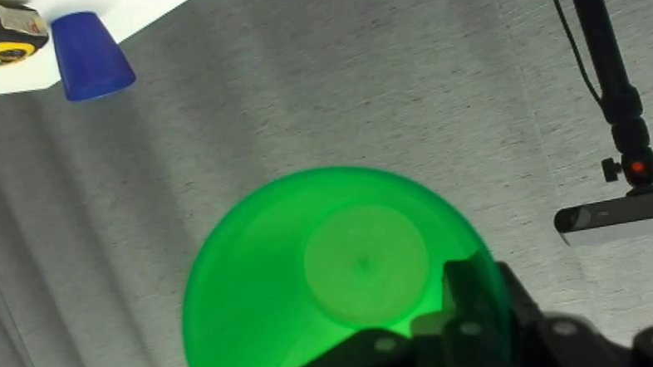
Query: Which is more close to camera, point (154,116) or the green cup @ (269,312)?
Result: The green cup @ (269,312).
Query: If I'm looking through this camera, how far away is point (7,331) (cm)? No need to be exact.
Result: Around 163cm.
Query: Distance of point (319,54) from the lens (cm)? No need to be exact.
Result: Around 107cm.
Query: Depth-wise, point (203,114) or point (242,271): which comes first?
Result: Point (242,271).
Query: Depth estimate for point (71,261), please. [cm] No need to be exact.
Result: Around 147cm.
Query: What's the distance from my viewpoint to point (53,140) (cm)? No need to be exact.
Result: Around 137cm.
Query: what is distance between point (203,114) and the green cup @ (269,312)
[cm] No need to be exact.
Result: Around 105cm.
